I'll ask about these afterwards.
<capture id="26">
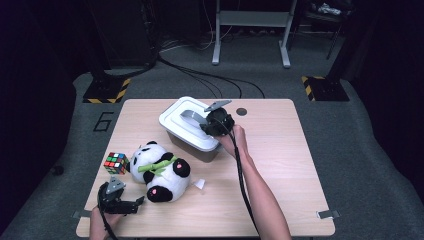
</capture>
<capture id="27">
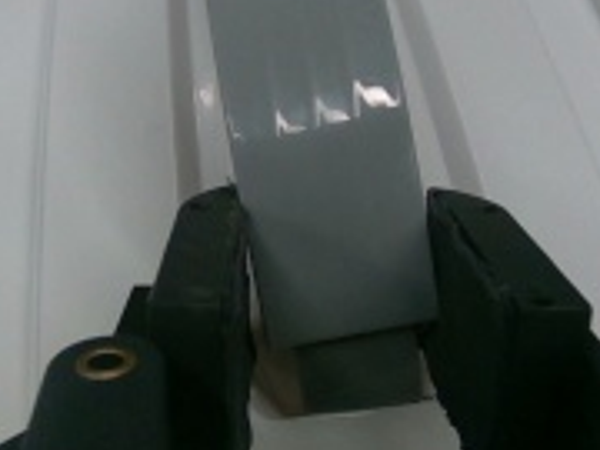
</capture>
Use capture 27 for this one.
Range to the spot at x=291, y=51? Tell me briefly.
3.9 in, roughly.
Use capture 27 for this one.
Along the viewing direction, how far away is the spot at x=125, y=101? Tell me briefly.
Roughly 6.4 in from the viewpoint.
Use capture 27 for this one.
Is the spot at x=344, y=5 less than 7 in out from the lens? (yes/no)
yes
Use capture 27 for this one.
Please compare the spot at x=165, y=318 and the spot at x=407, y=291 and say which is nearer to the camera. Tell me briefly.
The spot at x=165, y=318 is closest.
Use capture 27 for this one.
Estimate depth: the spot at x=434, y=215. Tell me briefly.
Looks like 3.8 in.
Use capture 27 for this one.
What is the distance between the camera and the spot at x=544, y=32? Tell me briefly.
7.1 in.
